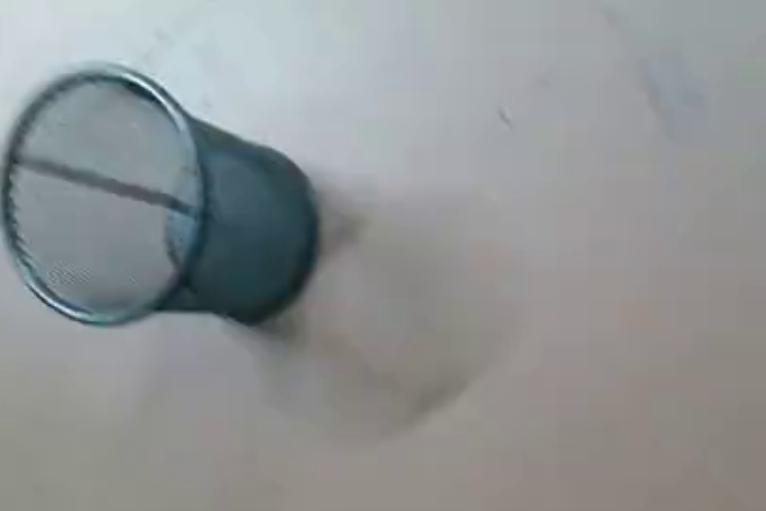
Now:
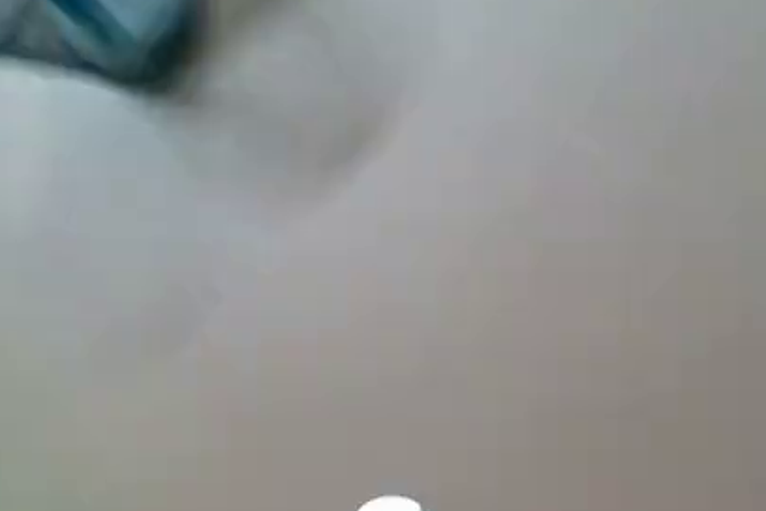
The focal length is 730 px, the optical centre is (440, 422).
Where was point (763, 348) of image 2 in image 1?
out of view
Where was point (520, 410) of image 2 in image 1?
out of view
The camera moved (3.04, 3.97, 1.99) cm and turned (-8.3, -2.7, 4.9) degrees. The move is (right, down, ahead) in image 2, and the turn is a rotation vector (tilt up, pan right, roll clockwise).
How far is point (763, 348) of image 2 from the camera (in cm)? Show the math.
Match in image 1: out of view, so can't triangulate
Depth by eye ≈ 27.6 cm
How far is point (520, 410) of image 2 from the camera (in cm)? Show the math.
Match in image 1: out of view, so can't triangulate
Depth by eye ≈ 31.3 cm
